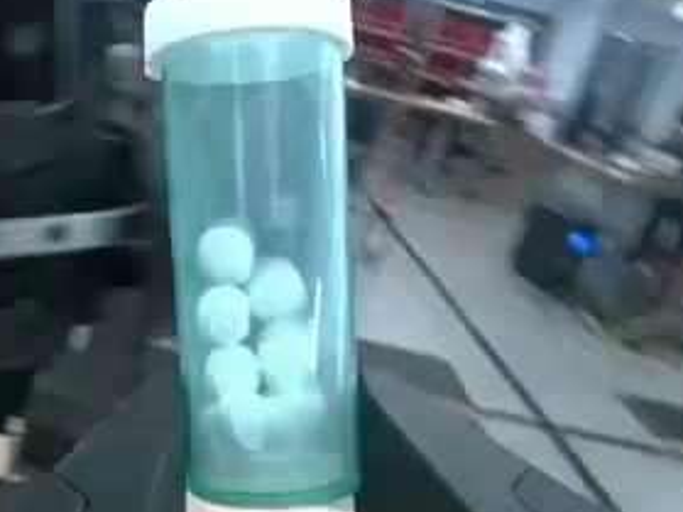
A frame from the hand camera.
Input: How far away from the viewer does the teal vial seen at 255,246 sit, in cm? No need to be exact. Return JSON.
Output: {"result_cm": 10}
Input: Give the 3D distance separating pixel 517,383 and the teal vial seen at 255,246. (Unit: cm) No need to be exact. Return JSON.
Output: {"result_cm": 397}
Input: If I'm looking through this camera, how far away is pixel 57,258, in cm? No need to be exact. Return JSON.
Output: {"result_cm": 21}
